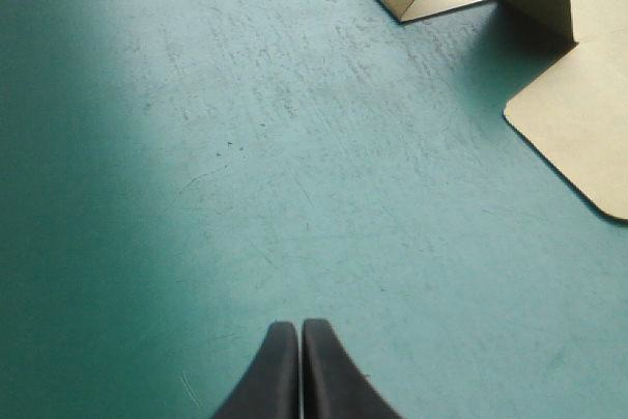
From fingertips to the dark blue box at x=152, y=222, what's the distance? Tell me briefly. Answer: No dark blue box in view, so I can't say.
